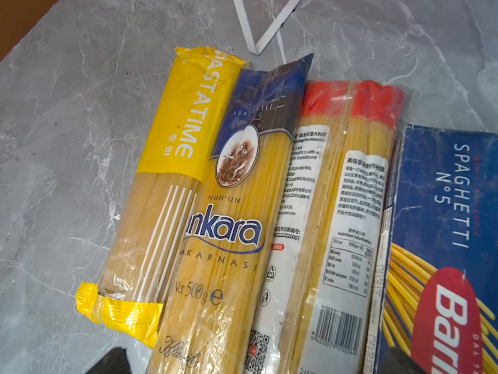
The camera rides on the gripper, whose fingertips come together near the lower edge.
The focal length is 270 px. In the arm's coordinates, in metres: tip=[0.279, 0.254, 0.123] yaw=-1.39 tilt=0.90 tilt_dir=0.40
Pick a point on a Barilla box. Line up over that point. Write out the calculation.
Barilla box: pixel (446, 290)
Spot straight below the gripper: (288, 347)
Gap right in the image ≈ 0.088 m
Gap up in the image ≈ 0.028 m
Image right, in the arm's axes = (cos(yaw), sin(yaw)) = (cos(-1.39), sin(-1.39)) = (0.180, -0.984)
Image up, in the arm's axes = (-sin(yaw), cos(yaw)) = (0.984, 0.180)
Move = gap right * image right + gap up * image up = 0.088 * (0.180, -0.984) + 0.028 * (0.984, 0.180) = (0.043, -0.082) m
New position = tip + move = (0.279, 0.254) + (0.043, -0.082) = (0.322, 0.172) m
Length of the move = sqrt(0.043^2 + (-0.082)^2) = 0.093 m
Lined up before the move (within 0.02 m)? 0.093 >= 0.02, so no
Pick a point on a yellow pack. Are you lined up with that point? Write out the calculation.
Yellow pack: pixel (122, 302)
Spot straight below the gripper: (288, 347)
Gap right in the image ≈ -0.119 m
Gap up in the image ≈ 0.027 m
Image right, in the arm's axes = (cos(yaw), sin(yaw)) = (cos(-1.39), sin(-1.39)) = (0.180, -0.984)
Image up, in the arm's axes = (-sin(yaw), cos(yaw)) = (0.984, 0.180)
Move = gap right * image right + gap up * image up = -0.119 * (0.180, -0.984) + 0.027 * (0.984, 0.180) = (0.005, 0.122) m
New position = tip + move = (0.279, 0.254) + (0.005, 0.122) = (0.284, 0.376) m
Length of the move = sqrt(0.005^2 + 0.122^2) = 0.122 m
Lined up (within 0.02 m)? 0.122 >= 0.02, so no
